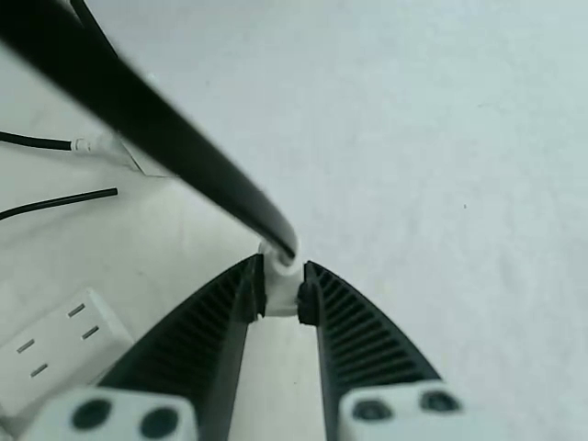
Which is nearest the camera out of point 404,50 and point 345,378? Answer: I'd say point 345,378.
Looking at this photo, what's the depth of point 31,305? No need to be exact. Answer: Its depth is about 0.20 metres.
What's the camera's distance to point 465,83? No need to be exact. Answer: About 0.24 metres from the camera.
How far into the scene is point 16,88, counting from the camera? No need to be exact. Answer: It's about 0.28 metres away.
